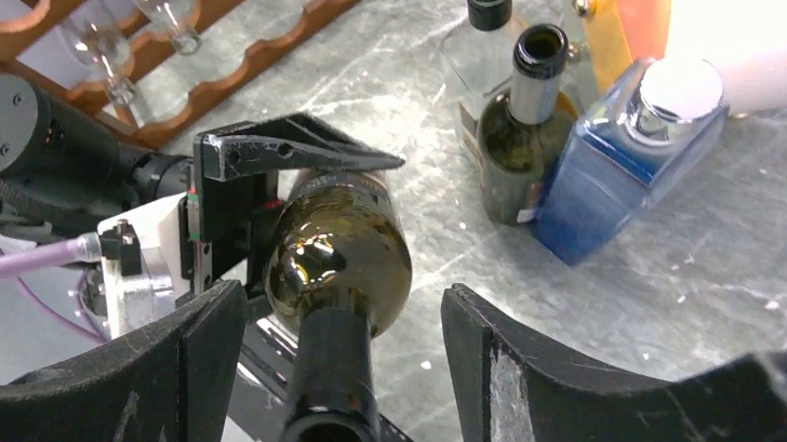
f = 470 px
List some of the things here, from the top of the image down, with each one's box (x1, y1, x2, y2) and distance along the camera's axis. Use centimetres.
1. clear glass bottle: [477, 24, 577, 225], 32.5 cm
2. clear glass bottle: [533, 57, 729, 266], 21.2 cm

